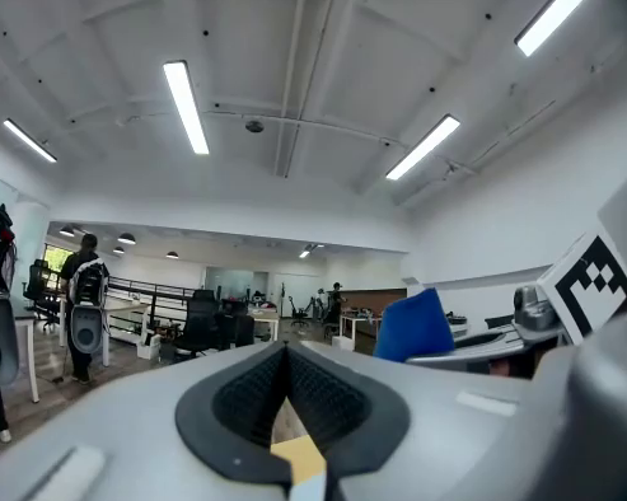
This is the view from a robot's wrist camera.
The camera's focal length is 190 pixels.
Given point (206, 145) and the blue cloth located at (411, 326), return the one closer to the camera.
The blue cloth located at (411, 326).

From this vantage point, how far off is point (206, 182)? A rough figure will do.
308 cm.

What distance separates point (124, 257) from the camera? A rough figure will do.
391 cm.

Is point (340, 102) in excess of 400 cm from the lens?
No.

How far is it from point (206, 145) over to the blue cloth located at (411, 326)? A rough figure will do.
252 cm.

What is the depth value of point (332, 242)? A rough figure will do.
353 cm.

